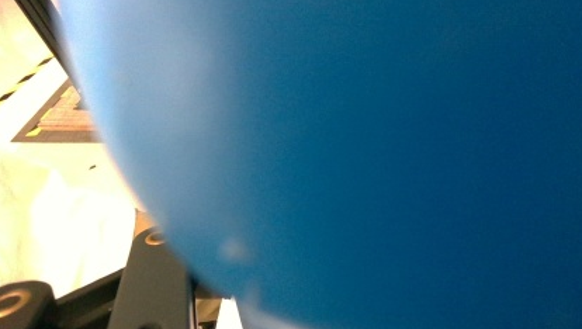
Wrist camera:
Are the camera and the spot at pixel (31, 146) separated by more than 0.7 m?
Yep
